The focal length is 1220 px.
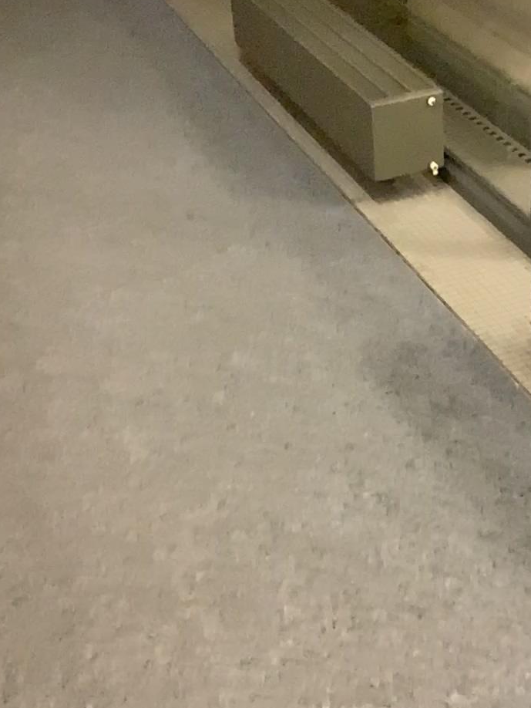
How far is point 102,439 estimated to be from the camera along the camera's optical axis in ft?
7.78

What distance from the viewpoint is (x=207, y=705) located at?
5.94 feet

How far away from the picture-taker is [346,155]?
129 inches

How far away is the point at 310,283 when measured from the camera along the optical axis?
282 cm

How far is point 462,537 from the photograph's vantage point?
2.06m

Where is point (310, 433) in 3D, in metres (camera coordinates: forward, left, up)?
(2.34, -0.09, -0.15)

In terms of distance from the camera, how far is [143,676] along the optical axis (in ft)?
6.13

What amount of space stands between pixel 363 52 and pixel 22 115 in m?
1.14

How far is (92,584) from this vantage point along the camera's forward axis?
80.4 inches

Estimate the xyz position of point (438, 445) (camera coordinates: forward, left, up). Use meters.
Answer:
(2.28, -0.32, -0.17)

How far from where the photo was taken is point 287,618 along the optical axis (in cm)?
195

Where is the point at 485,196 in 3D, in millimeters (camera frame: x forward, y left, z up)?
(2979, -541, 389)

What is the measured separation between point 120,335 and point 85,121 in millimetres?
1274

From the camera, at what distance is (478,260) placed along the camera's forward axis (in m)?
2.86
